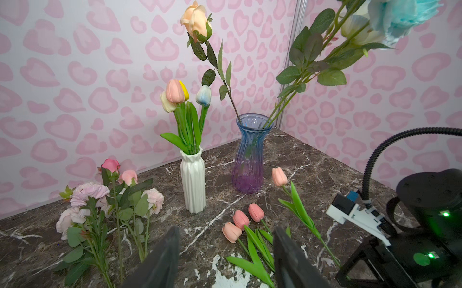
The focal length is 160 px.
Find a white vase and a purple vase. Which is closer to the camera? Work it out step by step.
White vase: at (191, 166), depth ≈ 37.9 cm
Purple vase: at (247, 171), depth ≈ 47.7 cm
Compare the depths: 37.9 < 47.7
Closer: white vase
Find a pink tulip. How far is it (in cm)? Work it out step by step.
Location: (231, 232)
Edges: (223, 226), (238, 237)
Apparent span = √((238 − 223)² + (237 − 226)²) = 19 px
Physical span ≈ 4.2 cm
Distance = focal length × physical span ÷ apparent span = 160 × 4.2 ÷ 19 = 35.4 cm
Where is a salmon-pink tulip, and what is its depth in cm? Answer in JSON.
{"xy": [257, 214], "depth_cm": 42.4}
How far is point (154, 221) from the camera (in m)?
0.432
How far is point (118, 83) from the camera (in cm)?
48.3
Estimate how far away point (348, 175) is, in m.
0.602
